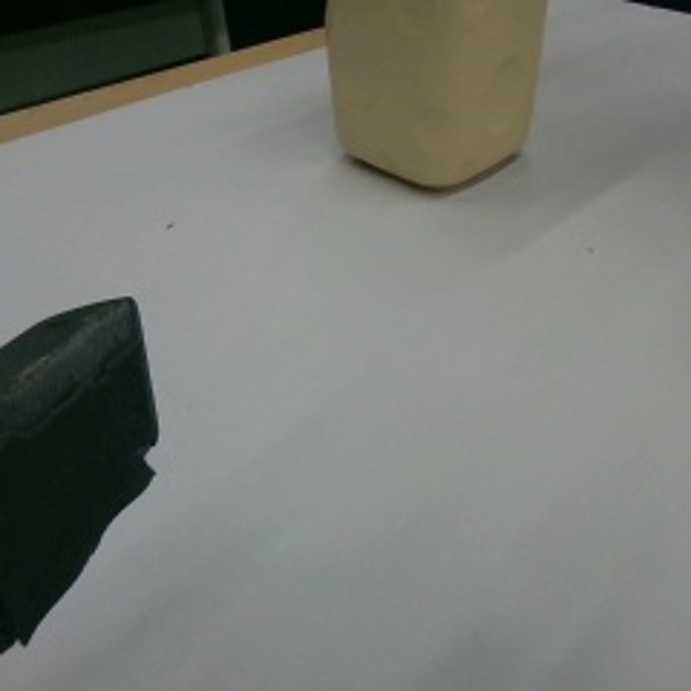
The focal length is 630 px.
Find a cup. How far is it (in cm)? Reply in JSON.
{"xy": [436, 87], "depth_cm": 26.4}
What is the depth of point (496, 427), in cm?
19.5
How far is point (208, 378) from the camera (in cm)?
20.9
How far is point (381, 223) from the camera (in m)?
0.285
